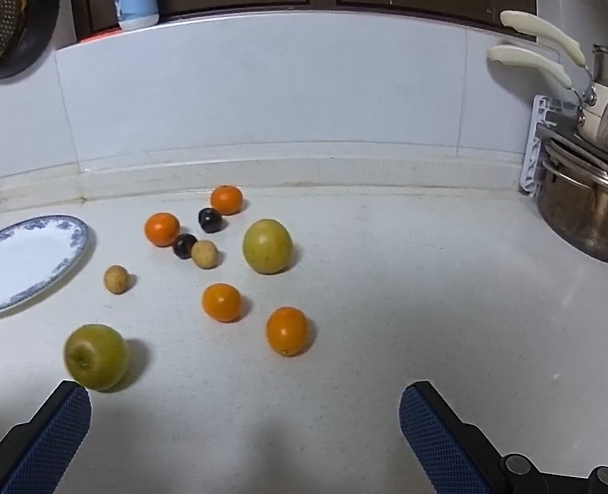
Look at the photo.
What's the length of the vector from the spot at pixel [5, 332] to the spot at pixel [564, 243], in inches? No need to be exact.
27 in

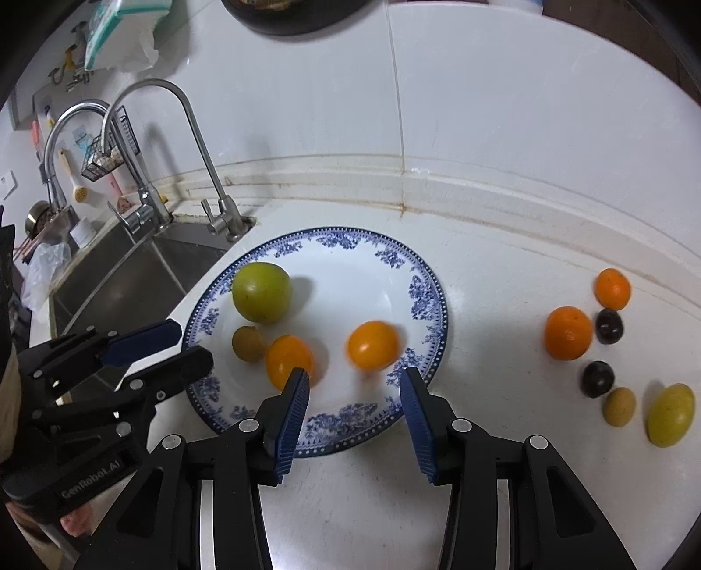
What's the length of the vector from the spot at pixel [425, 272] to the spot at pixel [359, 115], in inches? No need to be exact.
8 in

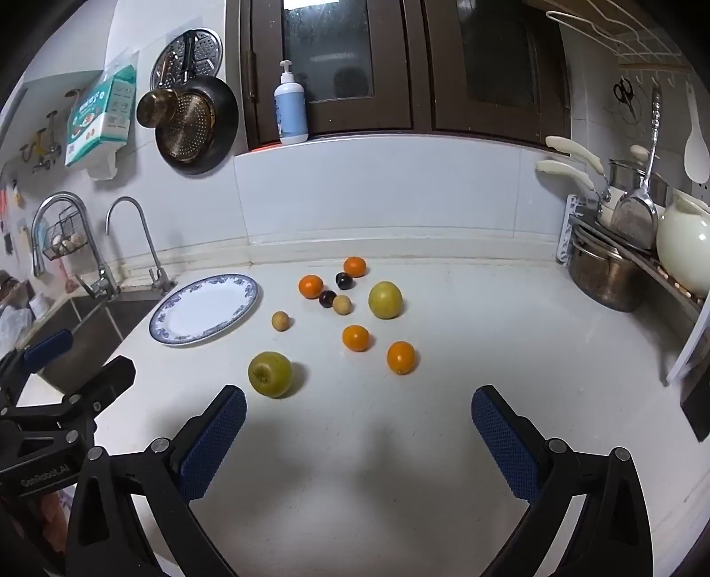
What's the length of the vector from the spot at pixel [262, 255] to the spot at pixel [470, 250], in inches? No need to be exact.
18 in

